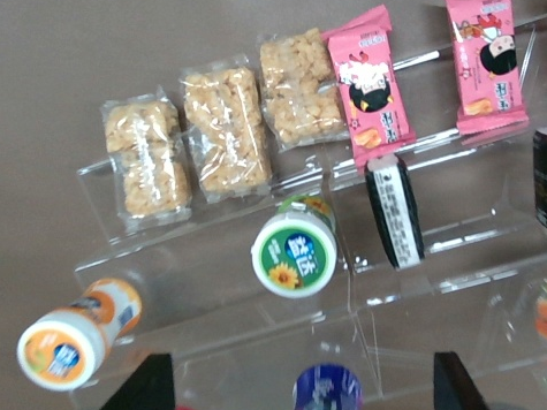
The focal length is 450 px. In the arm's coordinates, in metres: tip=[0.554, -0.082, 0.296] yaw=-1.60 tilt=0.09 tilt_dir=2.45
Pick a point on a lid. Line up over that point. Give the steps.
Lid: pixel (293, 250)
Spot straight below the gripper: (333, 245)
Error right in the picture: about -0.026 m
Error up in the picture: about -0.003 m
Picture right, in the arm's axes = (cos(yaw), sin(yaw)) = (cos(-1.60), sin(-1.60)) = (-0.029, -1.000)
Picture up, in the arm's axes = (-sin(yaw), cos(yaw)) = (1.000, -0.029)
Move = error right * picture right + error up * picture up = -0.026 * (-0.029, -1.000) + (-0.003) * (1.000, -0.029) = (-0.002, 0.026) m
Target = tip + move = (0.554, -0.082) + (-0.002, 0.026) = (0.552, -0.056) m
Length of the move = sqrt((-0.002)^2 + 0.026^2) = 0.026 m
Already lined up (within 0.02 m)? 0.026 >= 0.02, so no
